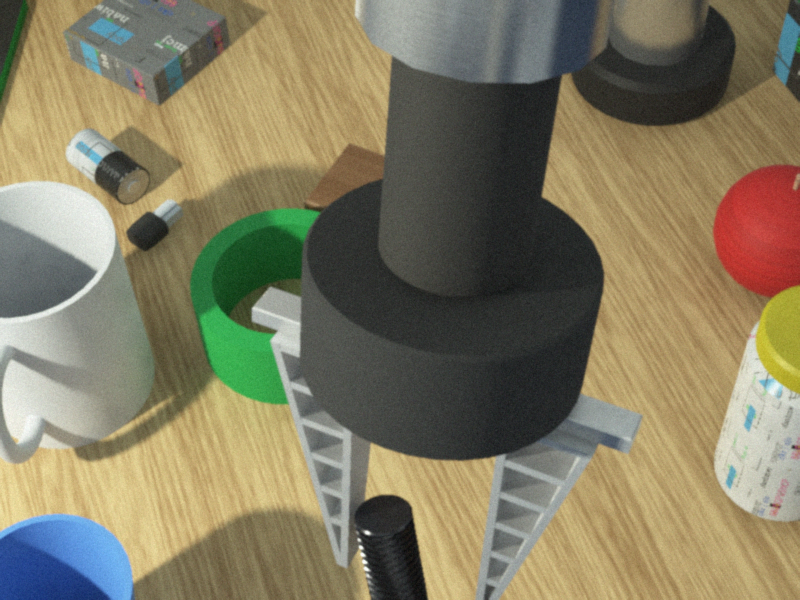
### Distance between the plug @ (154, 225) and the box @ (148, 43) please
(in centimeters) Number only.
14.9

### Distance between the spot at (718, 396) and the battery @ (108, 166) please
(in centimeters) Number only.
38.0

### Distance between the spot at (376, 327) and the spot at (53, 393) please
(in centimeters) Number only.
37.1

